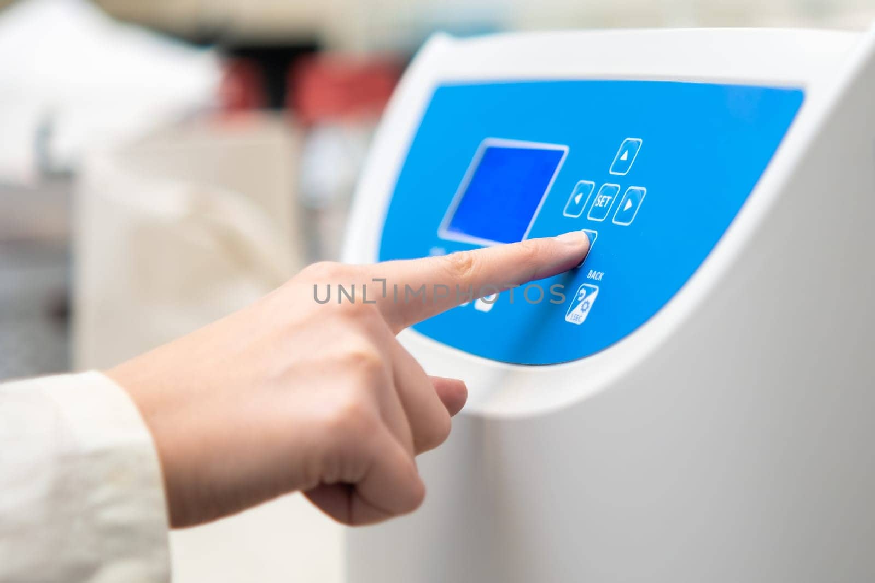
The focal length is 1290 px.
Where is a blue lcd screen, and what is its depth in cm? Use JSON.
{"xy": [501, 192], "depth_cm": 51.6}
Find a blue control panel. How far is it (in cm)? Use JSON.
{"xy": [589, 185], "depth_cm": 48.5}
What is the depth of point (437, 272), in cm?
45.3
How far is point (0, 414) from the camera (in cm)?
43.0
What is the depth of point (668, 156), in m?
0.462
